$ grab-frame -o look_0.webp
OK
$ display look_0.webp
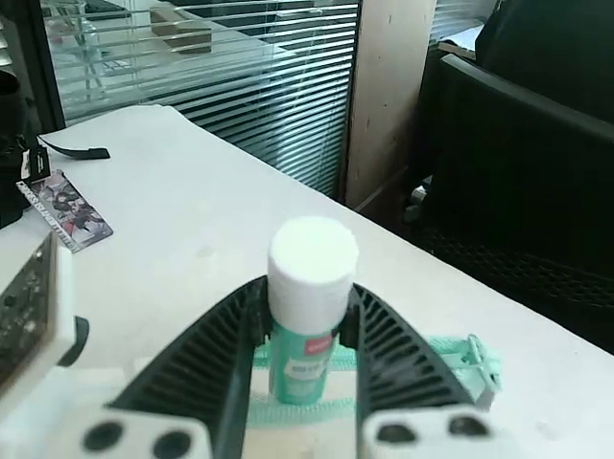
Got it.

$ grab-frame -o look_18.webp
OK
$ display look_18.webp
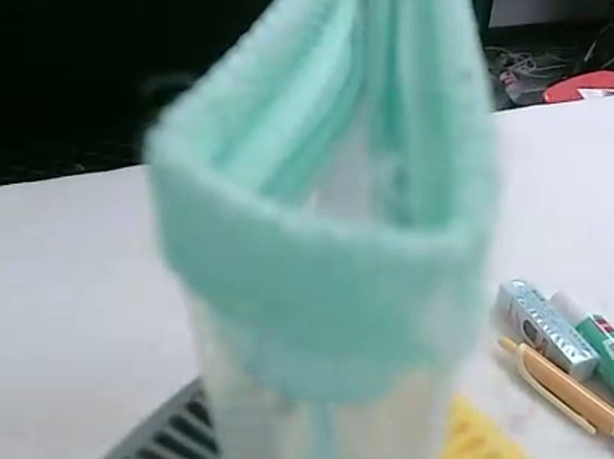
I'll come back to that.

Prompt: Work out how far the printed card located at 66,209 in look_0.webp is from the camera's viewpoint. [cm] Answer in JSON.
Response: {"value_cm": 45.4}

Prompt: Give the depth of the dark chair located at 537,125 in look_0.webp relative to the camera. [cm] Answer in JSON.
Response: {"value_cm": 61.4}

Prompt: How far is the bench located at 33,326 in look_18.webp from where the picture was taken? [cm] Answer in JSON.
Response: {"value_cm": 33.5}

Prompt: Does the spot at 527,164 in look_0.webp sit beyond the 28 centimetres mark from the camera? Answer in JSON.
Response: {"value": true}

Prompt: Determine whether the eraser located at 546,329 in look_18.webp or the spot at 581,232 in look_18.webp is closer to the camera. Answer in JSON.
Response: {"value": "eraser located at 546,329 in look_18.webp"}

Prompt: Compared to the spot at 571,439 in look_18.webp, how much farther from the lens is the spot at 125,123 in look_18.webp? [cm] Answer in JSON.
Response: {"value_cm": 31.9}

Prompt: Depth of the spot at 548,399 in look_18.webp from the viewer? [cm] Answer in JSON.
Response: {"value_cm": 29.7}

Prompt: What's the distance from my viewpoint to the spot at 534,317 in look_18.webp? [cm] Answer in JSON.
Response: {"value_cm": 32.0}

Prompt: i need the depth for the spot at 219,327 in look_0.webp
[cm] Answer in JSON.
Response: {"value_cm": 11.3}

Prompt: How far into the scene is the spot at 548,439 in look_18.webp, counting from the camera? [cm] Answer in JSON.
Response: {"value_cm": 28.2}

